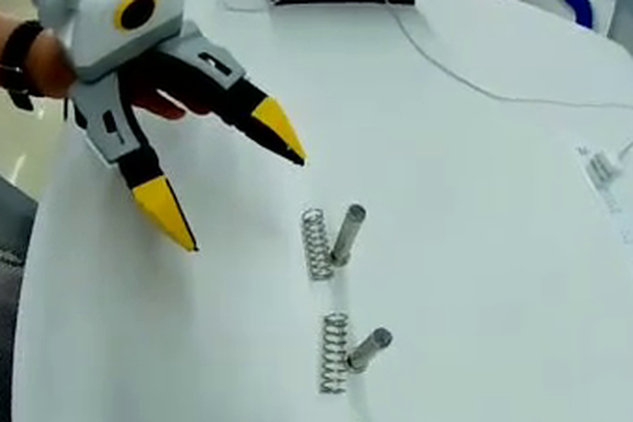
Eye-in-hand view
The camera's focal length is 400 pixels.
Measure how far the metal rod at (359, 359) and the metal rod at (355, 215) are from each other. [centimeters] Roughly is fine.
9 cm
